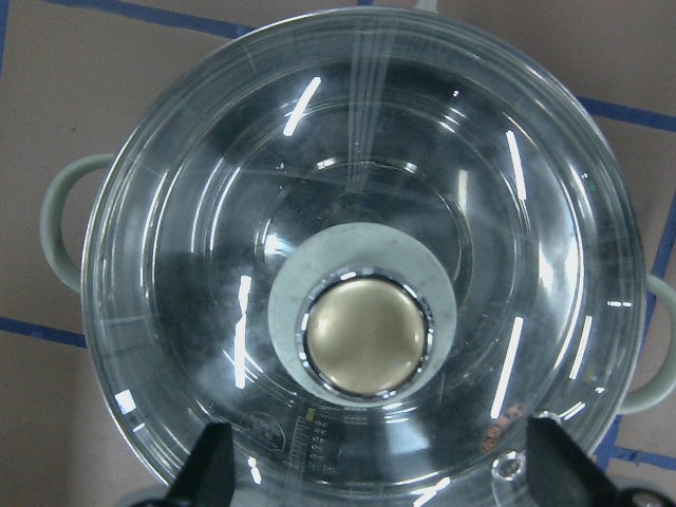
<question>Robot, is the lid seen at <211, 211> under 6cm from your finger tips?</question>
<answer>no</answer>
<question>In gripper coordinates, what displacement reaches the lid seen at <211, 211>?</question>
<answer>left: 7.5cm, up: 6.9cm, forward: 8.8cm</answer>
